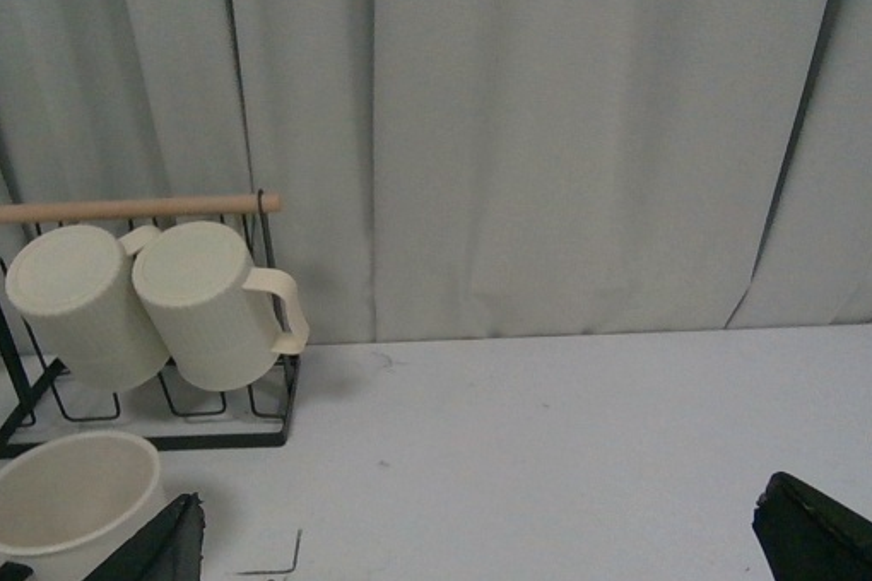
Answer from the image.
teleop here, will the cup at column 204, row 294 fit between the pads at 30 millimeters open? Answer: no
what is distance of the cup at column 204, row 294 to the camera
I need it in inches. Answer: Close to 16.5 inches.
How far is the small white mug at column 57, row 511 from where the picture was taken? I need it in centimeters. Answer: It's 39.6 centimeters away.
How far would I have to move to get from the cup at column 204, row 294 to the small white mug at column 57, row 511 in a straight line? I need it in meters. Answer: ~0.153 meters
